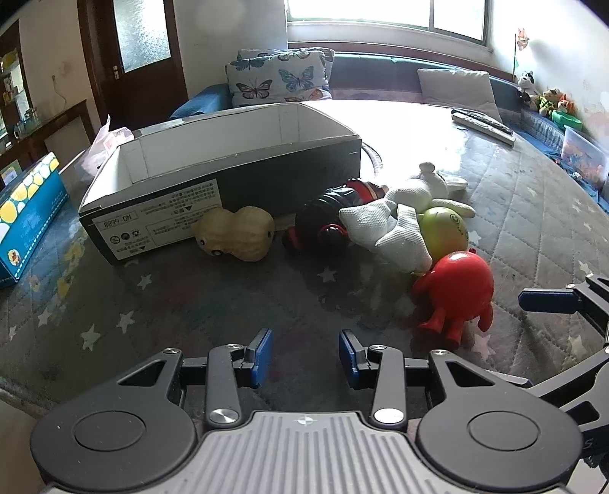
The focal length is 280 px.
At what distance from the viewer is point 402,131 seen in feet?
1.483

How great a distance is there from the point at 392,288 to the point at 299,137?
12.05 inches

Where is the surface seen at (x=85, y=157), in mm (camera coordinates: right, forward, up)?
(-392, 357, 196)

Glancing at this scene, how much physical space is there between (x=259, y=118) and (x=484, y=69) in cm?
264.7

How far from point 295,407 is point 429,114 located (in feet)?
2.197

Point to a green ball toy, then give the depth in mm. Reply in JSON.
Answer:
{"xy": [445, 231], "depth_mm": 191}

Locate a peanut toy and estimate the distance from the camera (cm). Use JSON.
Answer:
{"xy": [236, 237], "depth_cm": 21.2}

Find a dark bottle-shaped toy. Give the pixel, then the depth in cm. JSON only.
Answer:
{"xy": [331, 216], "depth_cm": 20.2}

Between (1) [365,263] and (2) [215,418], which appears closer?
(2) [215,418]

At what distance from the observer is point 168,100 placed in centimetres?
181.7

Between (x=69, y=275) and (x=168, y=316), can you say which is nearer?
(x=168, y=316)

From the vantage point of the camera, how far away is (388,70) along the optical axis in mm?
1539

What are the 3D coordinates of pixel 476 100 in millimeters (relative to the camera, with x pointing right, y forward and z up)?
(1195, 1471, 1180)

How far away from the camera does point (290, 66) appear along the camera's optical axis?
4.437 ft

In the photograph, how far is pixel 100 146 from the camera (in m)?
0.361

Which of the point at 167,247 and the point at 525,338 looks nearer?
the point at 525,338

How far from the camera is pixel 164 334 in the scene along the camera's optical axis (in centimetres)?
19.0

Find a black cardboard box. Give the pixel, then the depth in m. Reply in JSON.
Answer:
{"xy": [228, 174], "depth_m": 0.220}

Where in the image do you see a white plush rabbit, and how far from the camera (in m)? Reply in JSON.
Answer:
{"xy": [396, 224], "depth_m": 0.196}

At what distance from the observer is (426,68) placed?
1525 millimetres

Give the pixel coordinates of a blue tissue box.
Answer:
(26, 216)

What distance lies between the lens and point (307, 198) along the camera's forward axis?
27.6 cm

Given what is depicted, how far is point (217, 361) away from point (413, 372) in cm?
7.0
